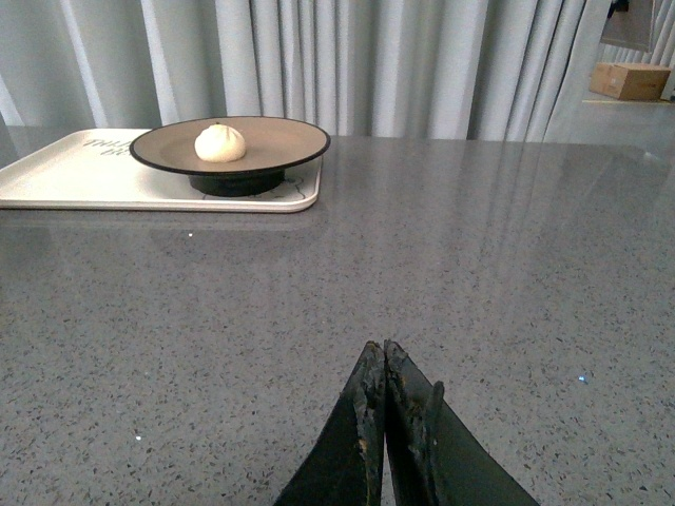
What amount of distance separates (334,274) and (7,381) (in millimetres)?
222

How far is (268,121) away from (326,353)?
0.41 meters

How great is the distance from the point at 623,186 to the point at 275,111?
1.676 ft

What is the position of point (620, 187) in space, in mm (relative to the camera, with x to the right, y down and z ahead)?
(360, -91, 529)

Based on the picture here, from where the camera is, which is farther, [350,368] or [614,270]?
[614,270]

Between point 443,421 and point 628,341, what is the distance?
0.28 metres

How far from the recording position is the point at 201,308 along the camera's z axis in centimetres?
30.2

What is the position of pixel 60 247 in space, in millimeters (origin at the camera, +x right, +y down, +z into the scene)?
(-247, -10, 371)

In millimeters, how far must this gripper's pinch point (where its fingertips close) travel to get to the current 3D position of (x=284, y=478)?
129

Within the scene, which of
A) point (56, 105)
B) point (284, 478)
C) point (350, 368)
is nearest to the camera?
point (284, 478)

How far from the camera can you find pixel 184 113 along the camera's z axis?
687 millimetres

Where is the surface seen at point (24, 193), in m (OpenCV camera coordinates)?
(-0.348, -0.072, 0.462)

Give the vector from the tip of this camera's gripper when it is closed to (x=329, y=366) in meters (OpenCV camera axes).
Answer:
(-0.013, 0.044, 0.157)

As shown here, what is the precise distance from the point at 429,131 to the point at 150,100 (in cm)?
48.2

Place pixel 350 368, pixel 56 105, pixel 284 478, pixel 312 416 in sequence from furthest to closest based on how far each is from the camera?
pixel 56 105
pixel 350 368
pixel 312 416
pixel 284 478

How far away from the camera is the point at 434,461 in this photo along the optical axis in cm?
6.3

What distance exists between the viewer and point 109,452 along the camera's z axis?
205 millimetres

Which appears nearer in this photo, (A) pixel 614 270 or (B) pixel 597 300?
(B) pixel 597 300

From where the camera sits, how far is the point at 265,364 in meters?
0.26

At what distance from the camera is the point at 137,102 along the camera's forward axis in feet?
2.33

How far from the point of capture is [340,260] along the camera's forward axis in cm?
36.1

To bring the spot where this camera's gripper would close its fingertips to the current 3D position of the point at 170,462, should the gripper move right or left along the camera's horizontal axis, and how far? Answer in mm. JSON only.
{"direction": "left", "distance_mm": 89}

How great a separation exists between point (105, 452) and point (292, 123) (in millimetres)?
458

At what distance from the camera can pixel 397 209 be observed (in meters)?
0.46

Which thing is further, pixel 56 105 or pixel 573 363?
pixel 56 105

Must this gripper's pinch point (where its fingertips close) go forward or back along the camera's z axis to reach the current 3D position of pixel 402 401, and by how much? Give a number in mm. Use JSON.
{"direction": "back", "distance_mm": 23}

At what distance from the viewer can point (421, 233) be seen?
40.9cm
